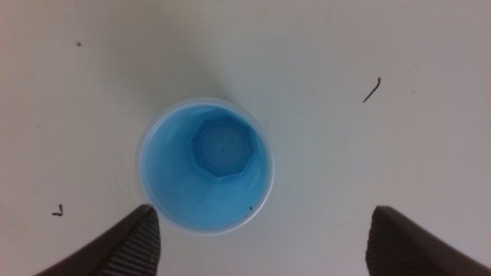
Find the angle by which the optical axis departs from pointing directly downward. Approx. 6°.
